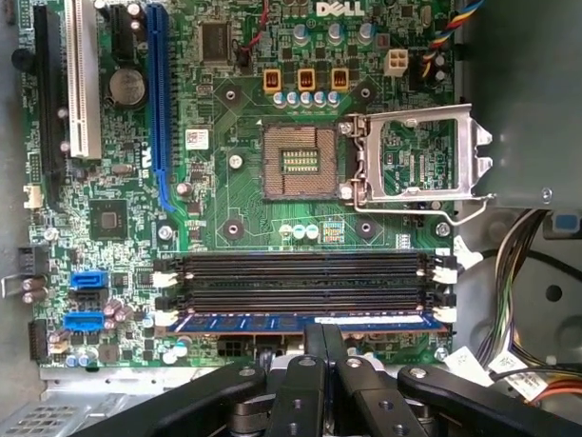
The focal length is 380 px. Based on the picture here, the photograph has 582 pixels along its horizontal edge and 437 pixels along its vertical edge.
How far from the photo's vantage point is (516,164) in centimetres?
16.2

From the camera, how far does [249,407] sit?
0.102m

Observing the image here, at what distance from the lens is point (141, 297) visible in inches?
8.61

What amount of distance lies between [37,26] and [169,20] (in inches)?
2.77

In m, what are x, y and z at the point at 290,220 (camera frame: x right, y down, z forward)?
(0.000, 0.001, 0.213)

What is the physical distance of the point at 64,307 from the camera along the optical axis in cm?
22.0

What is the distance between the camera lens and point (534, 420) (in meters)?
0.082

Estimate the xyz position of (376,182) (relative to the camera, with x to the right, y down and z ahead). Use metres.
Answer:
(0.046, -0.020, 0.203)

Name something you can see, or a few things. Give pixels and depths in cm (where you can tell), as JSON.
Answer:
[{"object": "ram", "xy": [304, 322]}, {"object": "open silver CPU socket bracket", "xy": [418, 158], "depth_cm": 21.0}]

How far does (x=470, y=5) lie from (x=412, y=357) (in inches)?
7.01

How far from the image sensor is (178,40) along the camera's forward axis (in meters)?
0.210

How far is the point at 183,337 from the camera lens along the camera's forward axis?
0.723 ft

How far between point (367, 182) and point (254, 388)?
0.132 m

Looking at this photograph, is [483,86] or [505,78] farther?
[483,86]

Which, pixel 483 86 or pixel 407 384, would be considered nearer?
pixel 407 384

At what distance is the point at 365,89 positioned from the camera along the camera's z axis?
20.7cm

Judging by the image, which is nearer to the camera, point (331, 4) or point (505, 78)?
point (505, 78)

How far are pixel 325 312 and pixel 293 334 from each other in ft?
0.073
